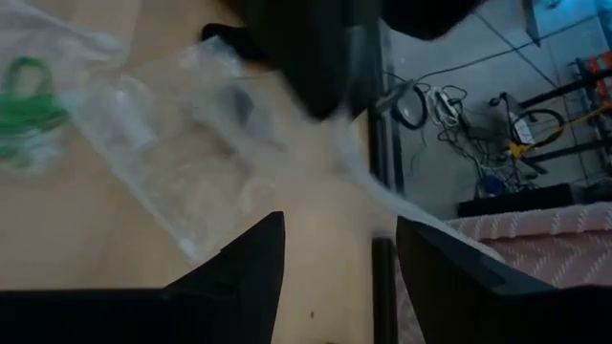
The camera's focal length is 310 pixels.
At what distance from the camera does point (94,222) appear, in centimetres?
approx. 22.8 centimetres
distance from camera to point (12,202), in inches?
approx. 8.1 inches
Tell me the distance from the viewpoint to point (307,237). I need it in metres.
approx. 0.337 metres
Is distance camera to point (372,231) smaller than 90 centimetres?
yes
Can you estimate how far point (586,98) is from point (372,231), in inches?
approx. 122.7 inches
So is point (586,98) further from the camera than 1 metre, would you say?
yes
